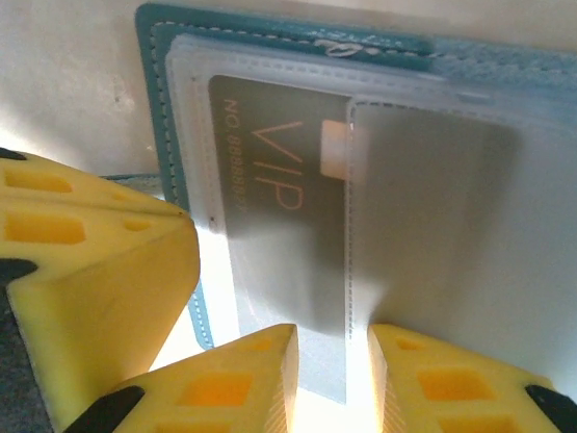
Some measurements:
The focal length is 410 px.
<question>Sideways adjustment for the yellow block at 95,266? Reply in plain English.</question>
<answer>The side offset from the fingertips to the yellow block at 95,266 works out to 1.3 in to the left.</answer>
